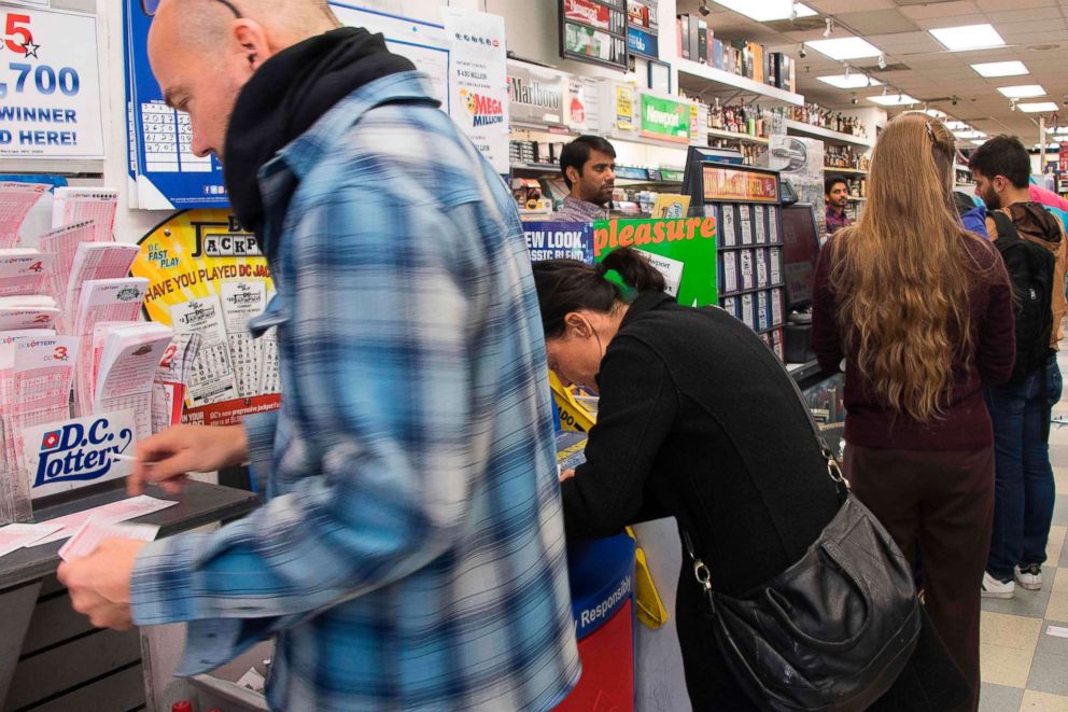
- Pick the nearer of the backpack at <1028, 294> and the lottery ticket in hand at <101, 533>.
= lottery ticket in hand
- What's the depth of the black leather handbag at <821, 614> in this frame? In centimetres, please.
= 217.2
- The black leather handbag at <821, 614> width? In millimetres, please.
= 391
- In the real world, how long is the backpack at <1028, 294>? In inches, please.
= 18.0
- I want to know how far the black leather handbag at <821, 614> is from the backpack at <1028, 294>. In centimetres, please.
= 225.0
